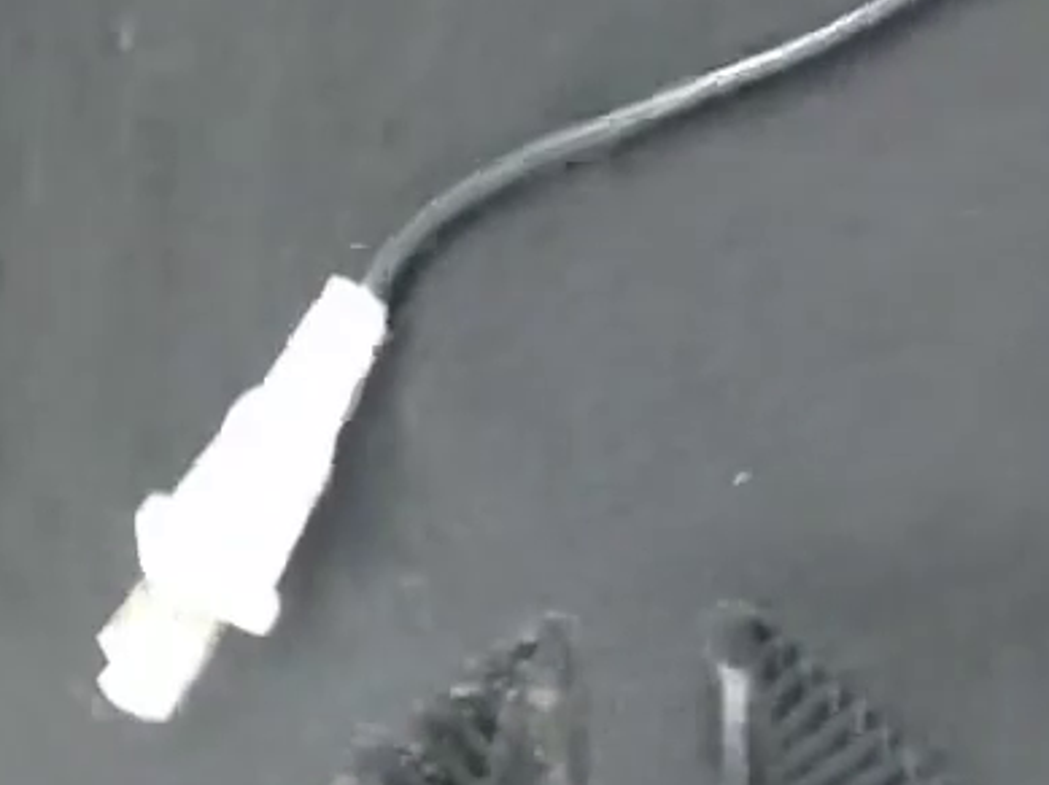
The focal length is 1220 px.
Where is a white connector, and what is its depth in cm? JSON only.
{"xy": [219, 535], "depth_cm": 14.8}
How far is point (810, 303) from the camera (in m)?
0.152
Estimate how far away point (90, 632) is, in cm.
15.1
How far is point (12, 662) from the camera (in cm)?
15.1
